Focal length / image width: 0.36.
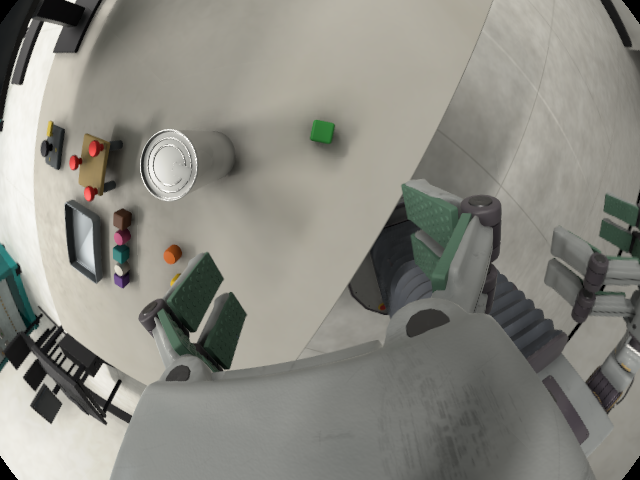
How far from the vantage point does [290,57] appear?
26.2 centimetres

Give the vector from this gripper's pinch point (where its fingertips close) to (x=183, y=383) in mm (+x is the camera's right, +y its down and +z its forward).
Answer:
(-27, 21, -91)

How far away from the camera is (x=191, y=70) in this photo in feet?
0.834

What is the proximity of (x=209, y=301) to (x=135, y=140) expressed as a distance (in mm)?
377

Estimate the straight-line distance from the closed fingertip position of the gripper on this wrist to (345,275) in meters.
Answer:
0.292

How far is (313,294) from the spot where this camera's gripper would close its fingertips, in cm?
31.0

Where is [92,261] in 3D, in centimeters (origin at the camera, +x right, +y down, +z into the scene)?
(-55.4, 5.2, 37.2)

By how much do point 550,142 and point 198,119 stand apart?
2.044 metres

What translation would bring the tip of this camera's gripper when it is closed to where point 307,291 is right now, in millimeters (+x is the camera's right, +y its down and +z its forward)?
(-20, 85, 293)

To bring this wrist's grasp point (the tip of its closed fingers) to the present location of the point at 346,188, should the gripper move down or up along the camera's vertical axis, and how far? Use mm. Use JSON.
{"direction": "up", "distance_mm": 89}

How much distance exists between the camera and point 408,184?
107 millimetres

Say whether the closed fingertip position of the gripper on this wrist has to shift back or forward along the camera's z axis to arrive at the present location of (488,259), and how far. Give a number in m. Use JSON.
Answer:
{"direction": "back", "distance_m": 0.073}

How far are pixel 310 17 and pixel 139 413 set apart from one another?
1.387 ft

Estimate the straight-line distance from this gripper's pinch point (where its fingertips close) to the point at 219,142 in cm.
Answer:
22.9

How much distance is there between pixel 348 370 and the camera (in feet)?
0.106

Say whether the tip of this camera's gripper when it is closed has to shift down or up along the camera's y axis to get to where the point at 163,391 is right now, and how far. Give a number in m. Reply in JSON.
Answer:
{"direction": "down", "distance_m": 0.023}

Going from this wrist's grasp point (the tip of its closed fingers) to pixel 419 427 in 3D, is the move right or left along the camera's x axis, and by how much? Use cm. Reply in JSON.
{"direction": "right", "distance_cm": 1.5}

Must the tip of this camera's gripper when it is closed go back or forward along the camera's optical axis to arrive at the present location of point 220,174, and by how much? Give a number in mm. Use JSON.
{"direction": "forward", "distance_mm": 160}

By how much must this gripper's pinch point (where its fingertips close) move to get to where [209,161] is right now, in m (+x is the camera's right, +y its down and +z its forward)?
(-0.120, -0.097, 0.100)

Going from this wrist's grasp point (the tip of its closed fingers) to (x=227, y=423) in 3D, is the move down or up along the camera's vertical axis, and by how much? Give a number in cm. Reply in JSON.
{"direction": "down", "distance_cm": 2.0}
